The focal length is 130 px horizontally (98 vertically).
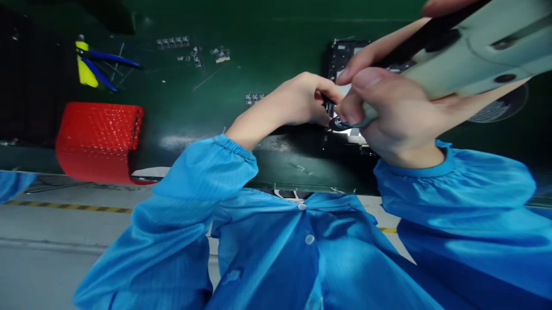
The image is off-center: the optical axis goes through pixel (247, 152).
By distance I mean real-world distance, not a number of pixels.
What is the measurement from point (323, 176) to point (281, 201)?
0.570 ft

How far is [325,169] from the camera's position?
228mm

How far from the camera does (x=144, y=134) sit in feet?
0.798

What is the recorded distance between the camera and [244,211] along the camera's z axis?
368mm

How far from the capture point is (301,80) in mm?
156

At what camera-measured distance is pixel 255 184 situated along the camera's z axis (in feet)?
0.765

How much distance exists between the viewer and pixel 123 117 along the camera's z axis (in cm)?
22.2

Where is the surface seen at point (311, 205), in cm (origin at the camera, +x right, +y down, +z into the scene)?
(16.1, 17.5, 33.8)

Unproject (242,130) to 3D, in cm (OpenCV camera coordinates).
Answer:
(-0.5, -3.4, 15.2)

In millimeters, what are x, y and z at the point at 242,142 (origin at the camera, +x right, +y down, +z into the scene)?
(-5, -16, 155)

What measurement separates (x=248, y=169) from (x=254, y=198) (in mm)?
239

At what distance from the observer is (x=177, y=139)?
0.797 ft

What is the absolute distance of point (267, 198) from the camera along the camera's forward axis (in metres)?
0.363

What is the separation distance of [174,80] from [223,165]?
23.7 cm

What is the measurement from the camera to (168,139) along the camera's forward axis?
0.798 feet
